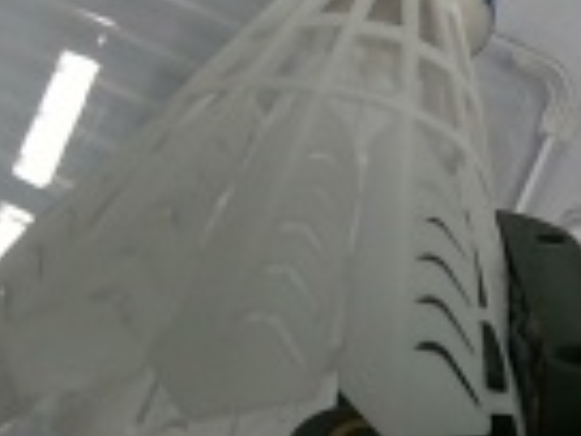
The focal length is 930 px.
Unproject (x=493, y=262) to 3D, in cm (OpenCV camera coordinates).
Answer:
(2.2, 0.5, 9.7)

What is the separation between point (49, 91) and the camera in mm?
192

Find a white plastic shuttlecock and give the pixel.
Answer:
[275, 237]

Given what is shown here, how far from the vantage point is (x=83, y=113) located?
0.626 feet

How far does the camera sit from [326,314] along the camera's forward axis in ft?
0.284

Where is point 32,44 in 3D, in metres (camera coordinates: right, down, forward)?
(-0.050, -0.034, 0.192)

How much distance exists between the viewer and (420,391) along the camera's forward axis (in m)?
0.078

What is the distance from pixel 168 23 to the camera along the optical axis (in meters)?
0.190

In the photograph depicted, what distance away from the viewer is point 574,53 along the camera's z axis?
0.183 m

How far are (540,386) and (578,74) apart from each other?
4.65 inches

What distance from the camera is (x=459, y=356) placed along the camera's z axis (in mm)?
82

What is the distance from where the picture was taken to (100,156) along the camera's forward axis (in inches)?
7.48
